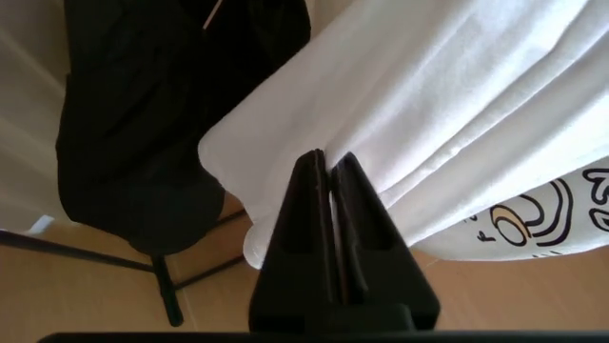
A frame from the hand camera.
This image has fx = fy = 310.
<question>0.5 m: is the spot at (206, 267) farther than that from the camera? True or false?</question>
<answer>True</answer>
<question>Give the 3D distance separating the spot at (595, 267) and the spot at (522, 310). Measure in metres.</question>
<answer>The spot at (522, 310) lies at a distance from the spot at (595, 267) of about 0.35 m.</answer>
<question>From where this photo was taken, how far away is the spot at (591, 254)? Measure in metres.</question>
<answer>From the viewpoint of this photo, the spot at (591, 254) is 1.21 m away.</answer>
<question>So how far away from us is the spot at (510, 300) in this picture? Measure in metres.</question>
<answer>The distance from the camera to the spot at (510, 300) comes out to 1.15 m.</answer>
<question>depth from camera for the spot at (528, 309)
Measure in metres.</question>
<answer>The camera sees the spot at (528, 309) at a depth of 1.13 m.</answer>
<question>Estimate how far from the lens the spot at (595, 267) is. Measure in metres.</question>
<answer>The z-distance from the camera to the spot at (595, 267) is 1.19 m.</answer>
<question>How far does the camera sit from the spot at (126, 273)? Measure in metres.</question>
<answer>From where the picture was taken, the spot at (126, 273) is about 1.17 m away.</answer>
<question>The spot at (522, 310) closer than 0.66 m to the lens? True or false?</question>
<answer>False</answer>
